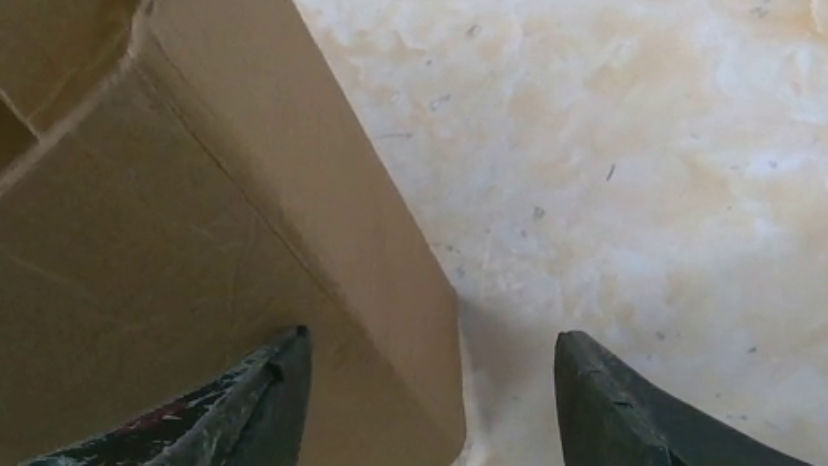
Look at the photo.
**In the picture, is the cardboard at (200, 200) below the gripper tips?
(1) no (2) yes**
1

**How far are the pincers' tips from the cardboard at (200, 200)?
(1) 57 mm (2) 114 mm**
1

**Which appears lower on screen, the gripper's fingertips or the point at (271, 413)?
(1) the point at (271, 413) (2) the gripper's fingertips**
1

